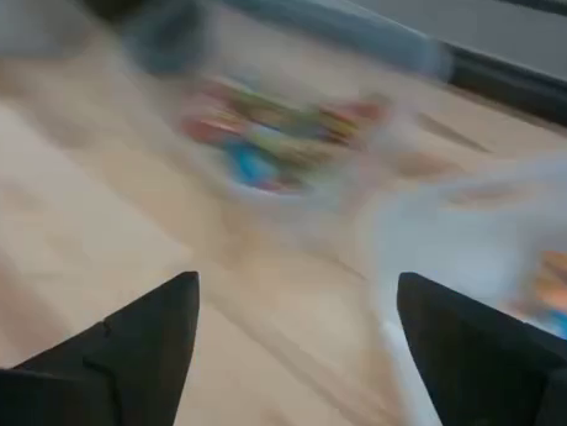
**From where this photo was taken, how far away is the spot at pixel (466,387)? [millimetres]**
I'd estimate 79 millimetres.

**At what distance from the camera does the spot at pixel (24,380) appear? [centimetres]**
The depth is 4 centimetres.

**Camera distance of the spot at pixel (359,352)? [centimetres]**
That's 24 centimetres.

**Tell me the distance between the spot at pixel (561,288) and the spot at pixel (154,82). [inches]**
I'd say 14 inches.

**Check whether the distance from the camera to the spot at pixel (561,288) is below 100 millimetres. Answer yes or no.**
No

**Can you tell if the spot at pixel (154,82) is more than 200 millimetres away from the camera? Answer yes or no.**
Yes

